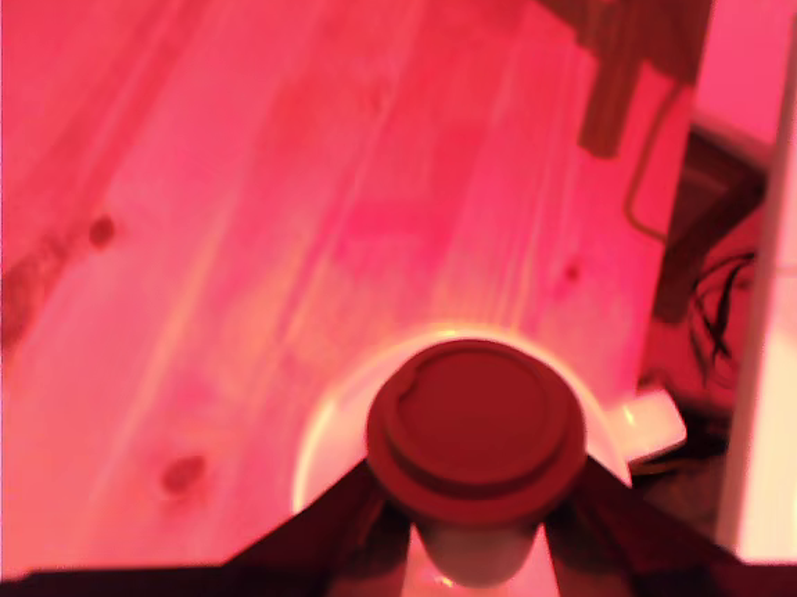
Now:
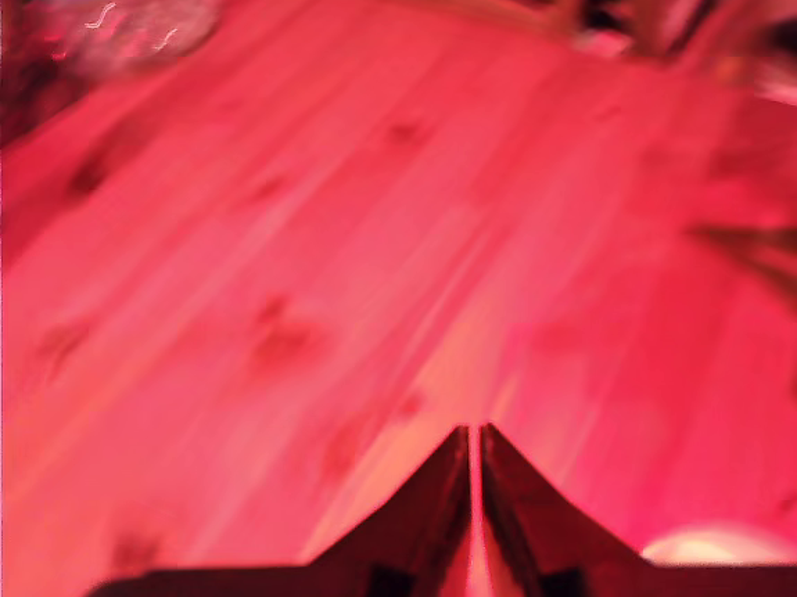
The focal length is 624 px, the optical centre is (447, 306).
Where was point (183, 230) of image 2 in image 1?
out of view
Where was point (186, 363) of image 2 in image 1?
out of view
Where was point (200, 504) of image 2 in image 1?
out of view
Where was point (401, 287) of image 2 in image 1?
[65, 78]
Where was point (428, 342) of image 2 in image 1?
[115, 151]
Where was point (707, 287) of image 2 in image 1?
[478, 24]
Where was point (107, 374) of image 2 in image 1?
out of view
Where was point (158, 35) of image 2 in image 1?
out of view
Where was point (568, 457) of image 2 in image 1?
[319, 269]
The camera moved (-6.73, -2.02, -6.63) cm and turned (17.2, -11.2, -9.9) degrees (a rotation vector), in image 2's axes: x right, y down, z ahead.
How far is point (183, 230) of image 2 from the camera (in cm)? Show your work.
In image 1: out of view, so can't triangulate
Depth ~ 42.1 cm
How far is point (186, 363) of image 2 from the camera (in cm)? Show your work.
In image 1: out of view, so can't triangulate
Depth ~ 36.0 cm
